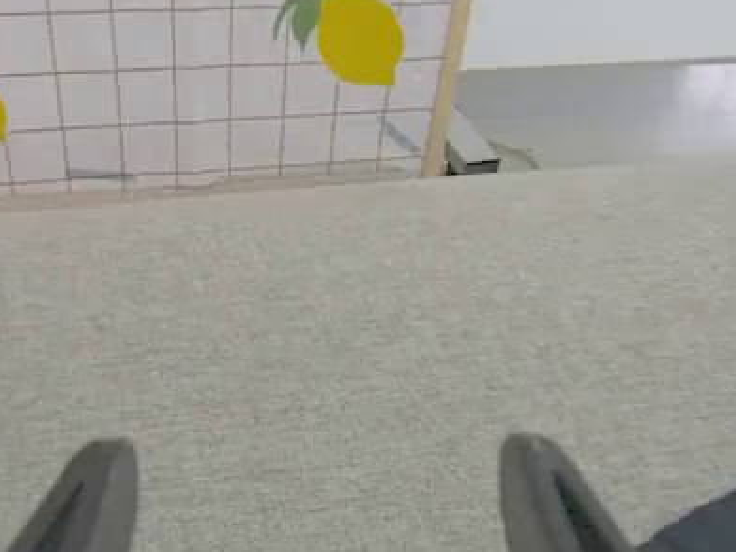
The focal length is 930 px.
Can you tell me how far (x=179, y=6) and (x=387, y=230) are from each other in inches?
20.78

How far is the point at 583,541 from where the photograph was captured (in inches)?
3.79

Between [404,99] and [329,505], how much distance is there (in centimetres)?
72.3

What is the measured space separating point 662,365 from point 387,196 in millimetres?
122

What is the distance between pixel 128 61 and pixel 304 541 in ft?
2.180

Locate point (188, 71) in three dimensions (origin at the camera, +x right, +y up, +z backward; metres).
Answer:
(-0.158, 0.176, -0.827)

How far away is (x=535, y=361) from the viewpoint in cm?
27.8

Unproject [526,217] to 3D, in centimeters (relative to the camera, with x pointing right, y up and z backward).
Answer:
(5.5, 2.1, -35.1)

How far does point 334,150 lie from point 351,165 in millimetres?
27

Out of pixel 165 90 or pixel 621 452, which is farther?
pixel 165 90

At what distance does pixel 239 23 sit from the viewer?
81.6 cm

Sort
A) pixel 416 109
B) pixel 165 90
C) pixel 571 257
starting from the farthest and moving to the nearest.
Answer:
pixel 416 109 → pixel 165 90 → pixel 571 257

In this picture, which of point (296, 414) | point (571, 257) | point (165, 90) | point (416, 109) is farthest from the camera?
point (416, 109)

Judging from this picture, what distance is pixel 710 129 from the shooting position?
125.9 centimetres

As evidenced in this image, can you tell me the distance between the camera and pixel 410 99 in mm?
912

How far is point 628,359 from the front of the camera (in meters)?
0.284

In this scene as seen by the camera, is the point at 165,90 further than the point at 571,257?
Yes

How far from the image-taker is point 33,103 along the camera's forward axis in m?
0.798

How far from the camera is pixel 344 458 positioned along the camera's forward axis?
0.777 feet

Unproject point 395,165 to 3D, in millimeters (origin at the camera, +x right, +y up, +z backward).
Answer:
(22, 107, -949)

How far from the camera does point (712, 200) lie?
37.7cm

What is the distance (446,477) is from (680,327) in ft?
0.347
